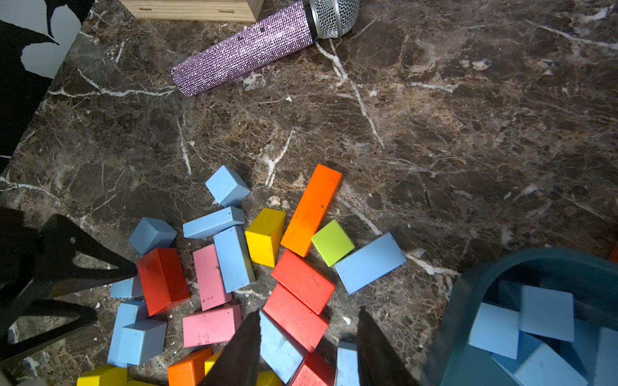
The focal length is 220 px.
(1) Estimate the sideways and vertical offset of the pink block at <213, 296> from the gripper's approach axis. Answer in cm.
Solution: left 9.9 / down 10.0
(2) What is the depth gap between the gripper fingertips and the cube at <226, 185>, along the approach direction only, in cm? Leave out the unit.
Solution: 15.1
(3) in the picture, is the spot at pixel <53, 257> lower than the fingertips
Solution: nope
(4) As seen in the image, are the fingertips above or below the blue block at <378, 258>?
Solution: below
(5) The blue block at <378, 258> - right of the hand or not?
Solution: yep
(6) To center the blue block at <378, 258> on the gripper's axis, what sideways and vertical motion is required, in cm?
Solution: right 6.5 / down 4.7
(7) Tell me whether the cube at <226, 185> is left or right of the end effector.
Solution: left
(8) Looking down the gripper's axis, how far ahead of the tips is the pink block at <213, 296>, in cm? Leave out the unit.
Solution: 9.7
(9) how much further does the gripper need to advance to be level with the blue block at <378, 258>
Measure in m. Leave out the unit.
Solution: 0.094
